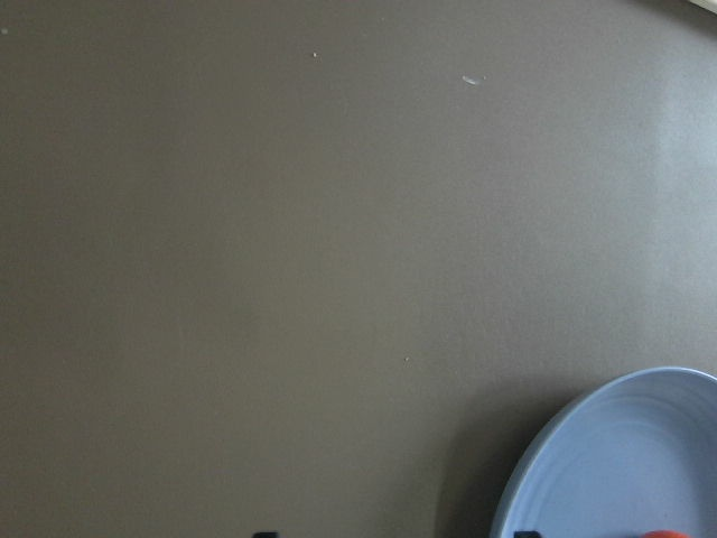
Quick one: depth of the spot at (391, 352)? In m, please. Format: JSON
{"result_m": 0.266}
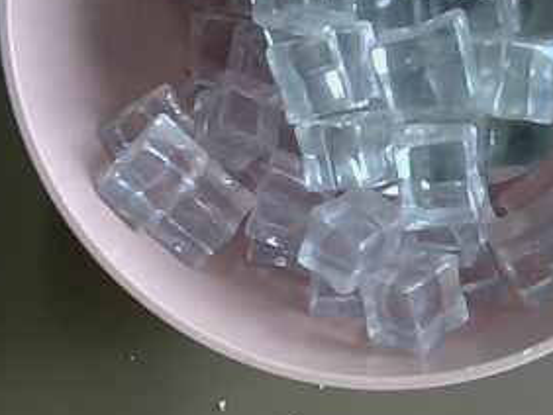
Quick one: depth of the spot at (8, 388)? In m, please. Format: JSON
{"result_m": 0.338}
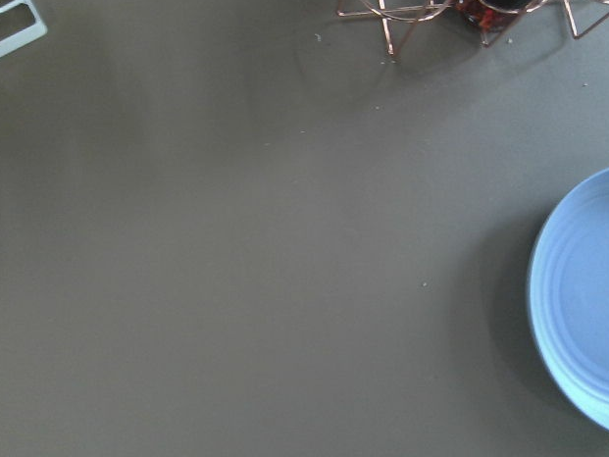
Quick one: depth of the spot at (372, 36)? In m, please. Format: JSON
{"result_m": 0.399}
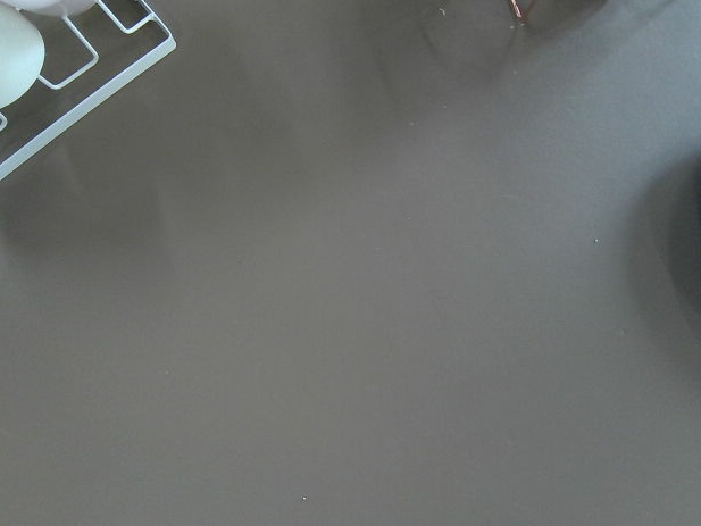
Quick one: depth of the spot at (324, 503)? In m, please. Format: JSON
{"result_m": 0.384}
